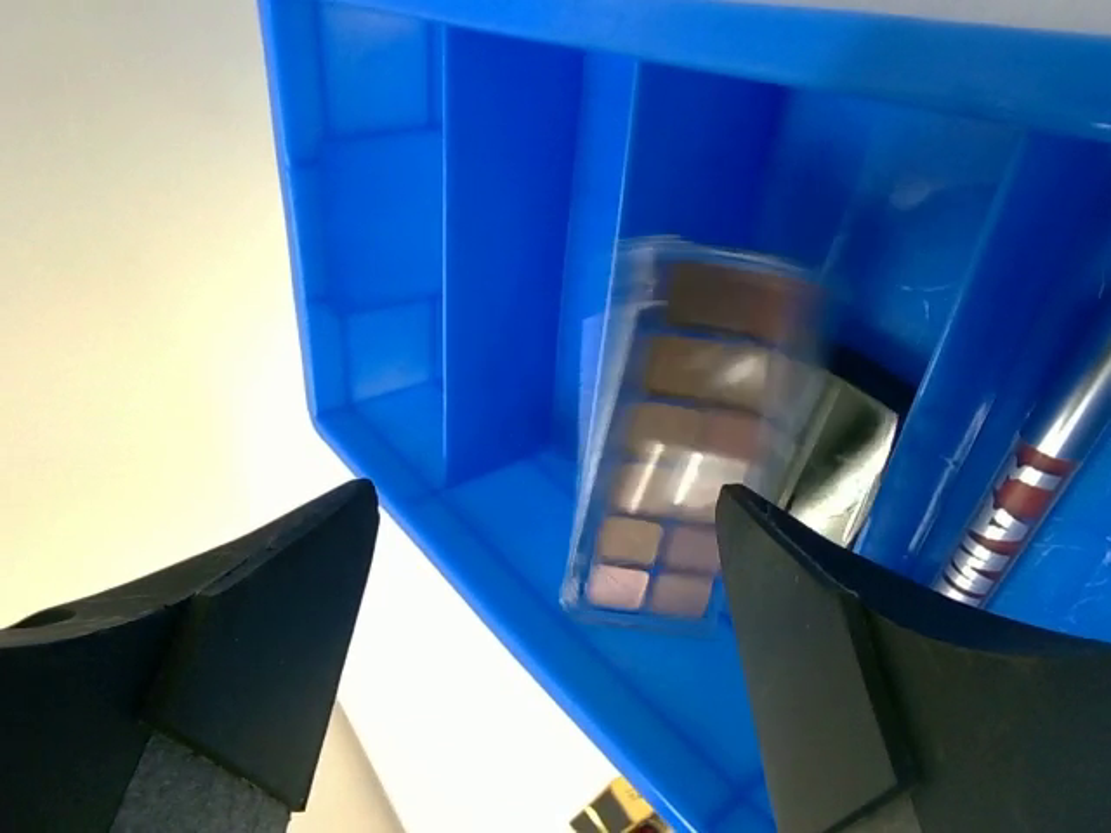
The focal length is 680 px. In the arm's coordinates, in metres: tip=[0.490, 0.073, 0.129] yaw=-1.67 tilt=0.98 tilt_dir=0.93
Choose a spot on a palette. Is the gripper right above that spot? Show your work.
Palette: pixel (719, 398)
Going straight down, the gripper lands at: (738, 422)
Offset right in the image ≈ -0.005 m
Offset up in the image ≈ 0.007 m
Image right, in the arm's axes = (cos(yaw), sin(yaw)) = (cos(-1.67), sin(-1.67)) = (-0.099, -0.995)
Image up, in the arm's axes = (-sin(yaw), cos(yaw)) = (0.995, -0.099)
Move = offset right × image right + offset up × image up = -0.005 × (-0.099, -0.995) + 0.007 × (0.995, -0.099) = (0.007, 0.004) m
New position = tip + move = (0.490, 0.073) + (0.007, 0.004) = (0.497, 0.077) m
Length of the move = √(0.007² + 0.004²) = 0.008 m
Lined up (within 0.02 m)? 0.008 < 0.02, so yes
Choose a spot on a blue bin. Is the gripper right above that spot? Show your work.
Blue bin: pixel (473, 148)
Going straight down, the gripper lands at: (738, 422)
Offset right in the image ≈ -0.108 m
Offset up in the image ≈ 0.066 m
Image right, in the arm's axes = (cos(yaw), sin(yaw)) = (cos(-1.67), sin(-1.67)) = (-0.099, -0.995)
Image up, in the arm's axes = (-sin(yaw), cos(yaw)) = (0.995, -0.099)
Move = offset right × image right + offset up × image up = -0.108 × (-0.099, -0.995) + 0.066 × (0.995, -0.099) = (0.076, 0.101) m
New position = tip + move = (0.490, 0.073) + (0.076, 0.101) = (0.566, 0.174) m
Length of the move = √(0.076² + 0.101²) = 0.126 m
Lined up (within 0.02 m)? 0.126 ≥ 0.02, so no
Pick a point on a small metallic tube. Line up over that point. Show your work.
Small metallic tube: pixel (1066, 424)
Going straight down, the gripper lands at: (738, 422)
Offset right in the image ≈ 0.066 m
Offset up in the image ≈ 0.016 m
Image right, in the arm's axes = (cos(yaw), sin(yaw)) = (cos(-1.67), sin(-1.67)) = (-0.099, -0.995)
Image up, in the arm's axes = (-sin(yaw), cos(yaw)) = (0.995, -0.099)
Move = offset right × image right + offset up × image up = 0.066 × (-0.099, -0.995) + 0.016 × (0.995, -0.099) = (0.009, -0.067) m
New position = tip + move = (0.490, 0.073) + (0.009, -0.067) = (0.499, 0.006) m
Length of the move = √(0.009² + (-0.067)²) = 0.068 m
Already lined up (within 0.02 m)? 0.068 ≥ 0.02, so no
